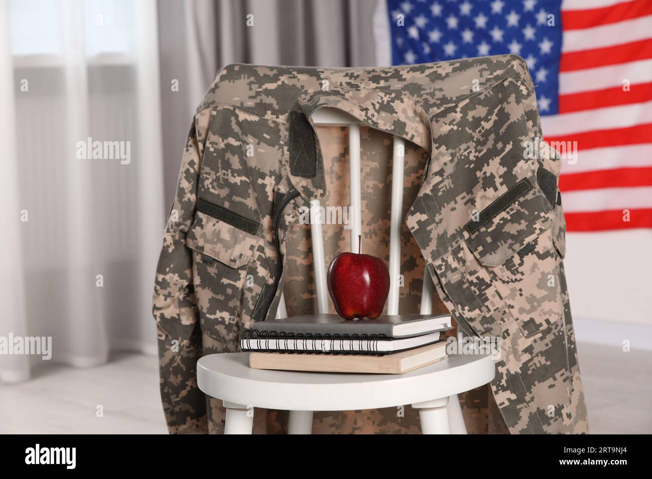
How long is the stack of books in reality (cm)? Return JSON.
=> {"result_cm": 24}
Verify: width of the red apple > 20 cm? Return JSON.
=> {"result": false}
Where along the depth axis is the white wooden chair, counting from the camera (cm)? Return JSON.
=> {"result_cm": 118}
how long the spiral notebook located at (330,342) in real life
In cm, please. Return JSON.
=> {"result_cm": 23}
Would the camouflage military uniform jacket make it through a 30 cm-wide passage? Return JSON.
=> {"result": false}
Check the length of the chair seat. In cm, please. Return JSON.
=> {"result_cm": 34}
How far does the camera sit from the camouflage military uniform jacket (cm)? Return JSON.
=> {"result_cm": 143}
